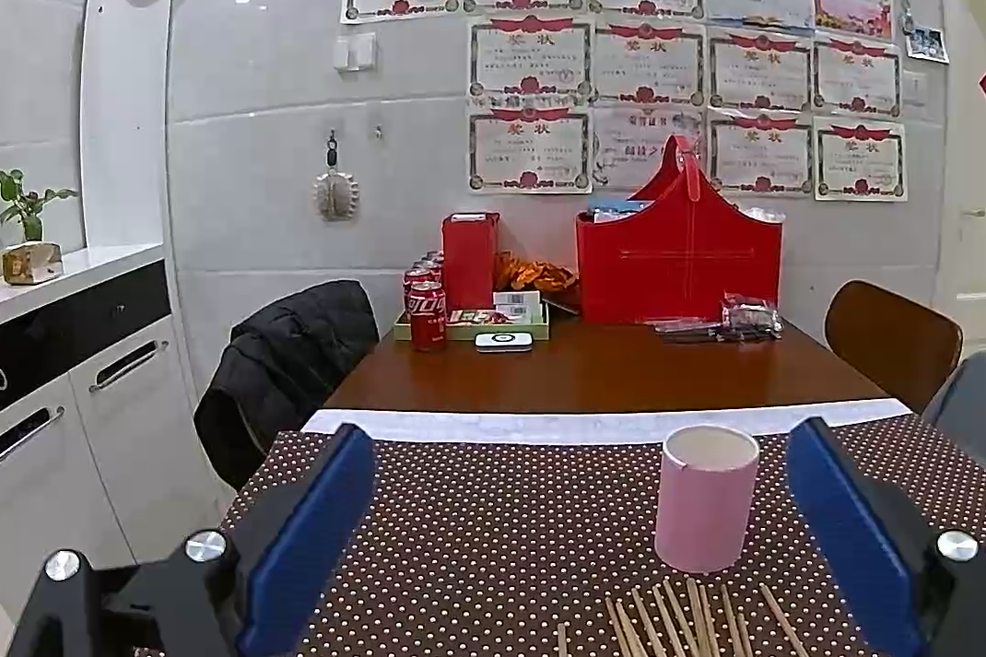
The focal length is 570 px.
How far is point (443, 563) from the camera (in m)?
0.44
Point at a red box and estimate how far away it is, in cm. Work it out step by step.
Location: (657, 263)
Opposite edges: (577, 233), (781, 225)
Size in the image = sqrt((781 - 577)^2 + (233 - 225)^2) = 204 px
True size ≈ 41.6 cm
Depth = focal length * true size / size in the image = 570 * 41.6 / 204 = 116.2 cm
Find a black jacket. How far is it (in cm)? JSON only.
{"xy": [299, 346], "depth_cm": 83.2}
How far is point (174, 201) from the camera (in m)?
1.21
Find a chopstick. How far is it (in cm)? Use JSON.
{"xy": [775, 608], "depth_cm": 37.7}
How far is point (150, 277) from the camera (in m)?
1.15
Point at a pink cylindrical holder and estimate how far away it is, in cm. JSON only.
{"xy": [719, 492], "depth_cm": 41.5}
